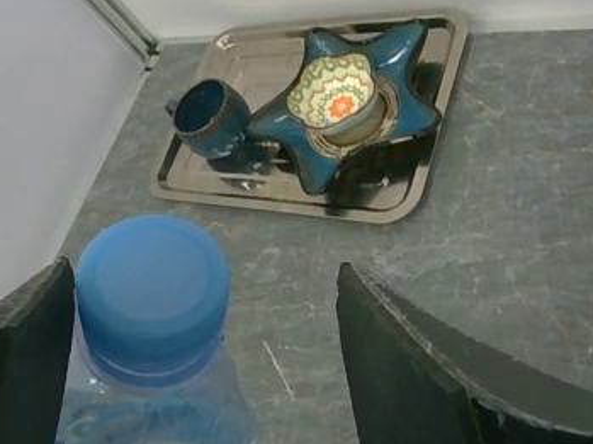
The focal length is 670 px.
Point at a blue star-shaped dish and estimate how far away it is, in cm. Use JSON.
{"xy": [393, 53], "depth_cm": 68.1}
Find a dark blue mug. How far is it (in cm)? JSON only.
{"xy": [211, 116], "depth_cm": 78.9}
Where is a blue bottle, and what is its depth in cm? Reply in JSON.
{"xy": [155, 441], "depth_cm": 19.2}
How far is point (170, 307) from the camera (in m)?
0.14
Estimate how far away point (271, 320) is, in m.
0.65
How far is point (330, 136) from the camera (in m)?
0.69
